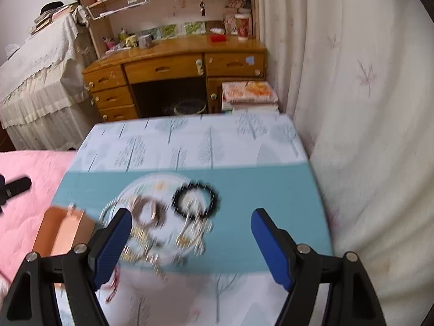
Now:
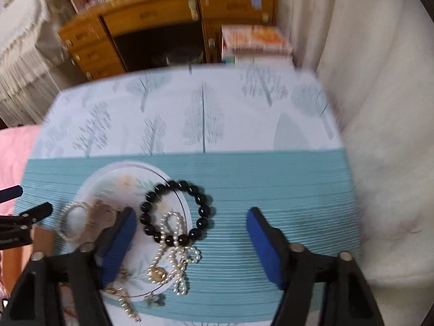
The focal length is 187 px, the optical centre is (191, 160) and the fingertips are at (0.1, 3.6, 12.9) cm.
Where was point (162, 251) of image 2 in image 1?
[186, 226]
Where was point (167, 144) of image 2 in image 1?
[187, 163]
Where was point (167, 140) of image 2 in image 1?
[187, 161]
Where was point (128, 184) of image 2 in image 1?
[161, 187]
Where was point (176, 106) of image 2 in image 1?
[193, 141]
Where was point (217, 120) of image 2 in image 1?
[220, 149]
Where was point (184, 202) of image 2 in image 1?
[201, 194]
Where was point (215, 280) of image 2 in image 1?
[225, 243]
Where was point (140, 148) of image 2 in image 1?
[169, 166]
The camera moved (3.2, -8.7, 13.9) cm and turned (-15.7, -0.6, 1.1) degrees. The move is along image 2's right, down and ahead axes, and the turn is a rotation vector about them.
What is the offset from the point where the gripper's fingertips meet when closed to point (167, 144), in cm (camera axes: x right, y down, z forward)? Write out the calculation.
Same point in image 1: (187, 163)
Lens distortion: small
With the camera's turn undone = (187, 163) rotated by (15.7, 0.6, -1.1) degrees = (188, 111)
Parallax in y = 111 - 144 = -33 px
Pixels from centre = 111 - 160 = -49 px
Depth = (focal length * move down - pixels from centre * move ahead) / parallax = (187 * (-8.7) - (-49) * 13.9) / (-33) = (-1626.9 - (-681.1)) / (-33) = -945.8 / (-33) = 28.7 cm
Right of the camera = (x - centre x) * depth / focal length = (167 - 191) * 28.7 / 187 = -3.7 cm
Down from the camera = (y - centre y) * depth / focal length = (144 - 160) * 28.7 / 187 = -2.5 cm
Offset = (right, down, depth) - fingertips = (-3.7, -2.5, 28.7) - (0.1, 3.6, 12.9) = (-3.8, -6.1, 15.8) cm
Is that point where the fingertips would close? no
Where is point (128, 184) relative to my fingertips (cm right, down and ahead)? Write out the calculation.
Same point in image 1: (161, 187)
Lens distortion: small
With the camera's turn undone = (161, 187) rotated by (15.7, 0.6, -1.1) degrees = (163, 136)
Parallax in y = 136 - 184 = -48 px
Pixels from centre = 136 - 160 = -24 px
Depth = (focal length * move down - pixels from centre * move ahead) / parallax = (187 * (-8.7) - (-24) * 13.9) / (-48) = (-1626.9 - (-333.6)) / (-48) = -1293.3 / (-48) = 26.9 cm
Right of the camera ~ -9.5 cm
Down from the camera ~ 3.7 cm
Offset = (right, down, depth) - fingertips = (-9.5, 3.7, 26.9) - (0.1, 3.6, 12.9) = (-9.6, 0.1, 14.0) cm
Is that point where the fingertips would close? no
